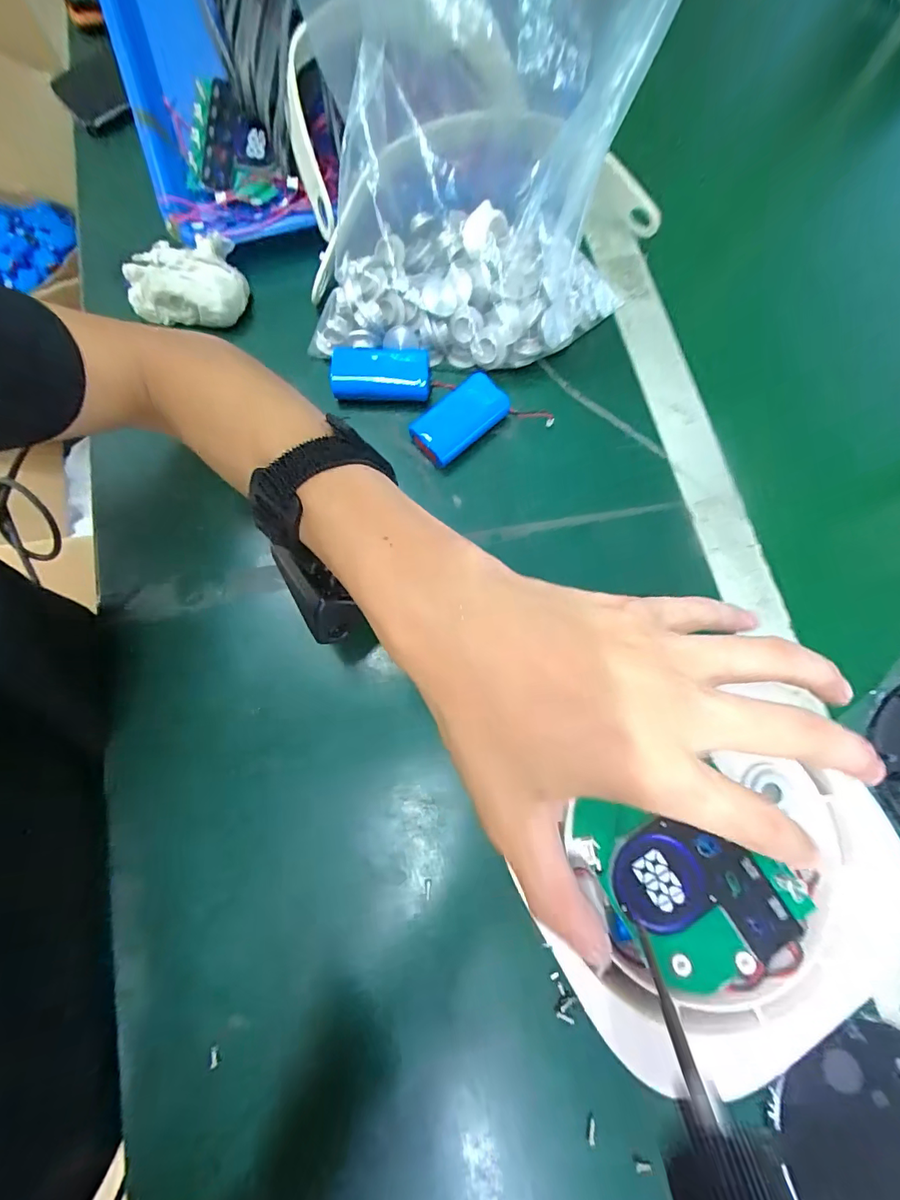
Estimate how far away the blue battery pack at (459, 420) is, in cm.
32.1
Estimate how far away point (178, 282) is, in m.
0.317
